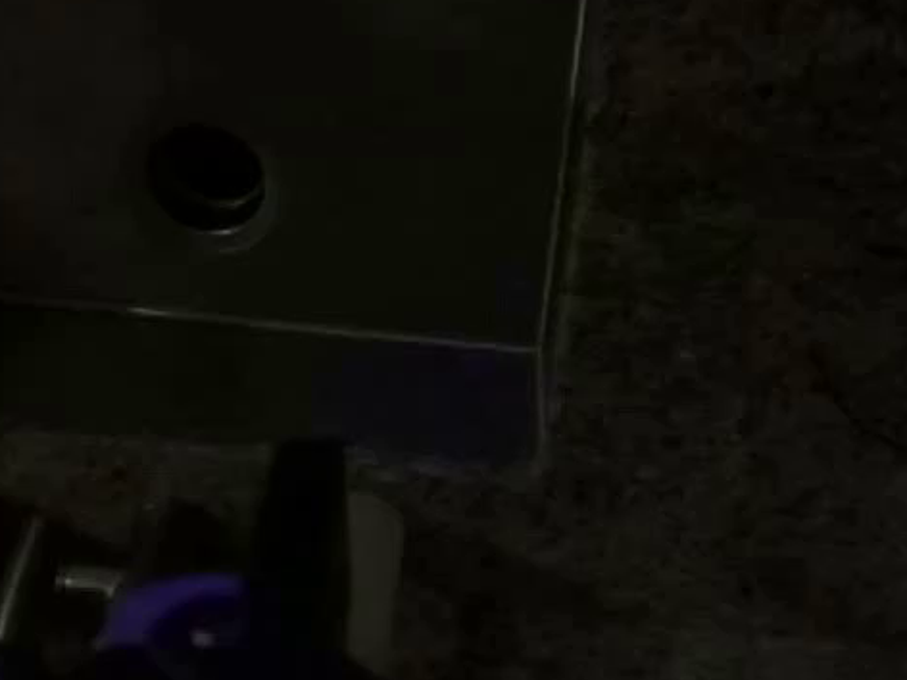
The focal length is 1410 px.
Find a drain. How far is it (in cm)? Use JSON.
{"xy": [210, 177], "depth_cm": 102.2}
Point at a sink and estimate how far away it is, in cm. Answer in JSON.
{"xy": [389, 89], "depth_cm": 96.7}
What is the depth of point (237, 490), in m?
0.98
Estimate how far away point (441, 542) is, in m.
0.99
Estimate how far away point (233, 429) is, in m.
0.98
